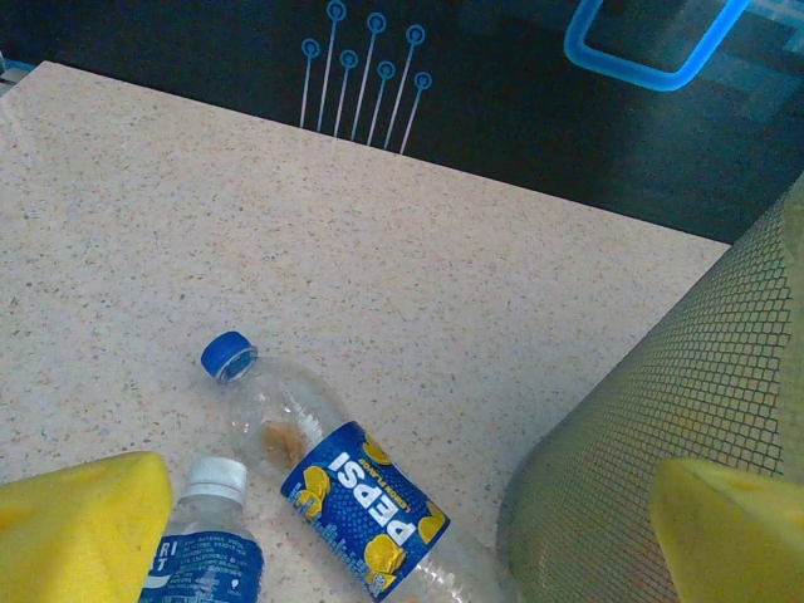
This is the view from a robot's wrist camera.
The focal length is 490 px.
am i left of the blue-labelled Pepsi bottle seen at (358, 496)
No
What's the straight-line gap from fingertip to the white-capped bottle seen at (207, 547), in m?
0.169
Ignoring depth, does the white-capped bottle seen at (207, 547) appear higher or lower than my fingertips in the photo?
Lower
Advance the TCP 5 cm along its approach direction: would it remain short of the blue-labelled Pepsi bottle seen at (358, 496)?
Yes
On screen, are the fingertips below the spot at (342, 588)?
No
